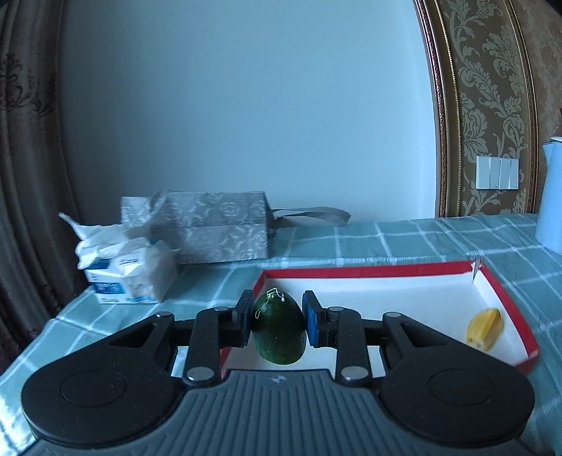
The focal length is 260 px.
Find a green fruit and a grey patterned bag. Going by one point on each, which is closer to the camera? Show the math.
Green fruit: at (278, 319), depth ~ 12.1 cm
Grey patterned bag: at (209, 227), depth ~ 45.9 cm
Depths: 12.1 < 45.9
Closer to the camera: green fruit
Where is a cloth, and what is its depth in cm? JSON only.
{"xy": [424, 241], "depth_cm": 45.1}
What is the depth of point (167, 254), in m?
0.407
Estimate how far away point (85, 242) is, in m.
0.340
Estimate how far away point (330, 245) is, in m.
0.486
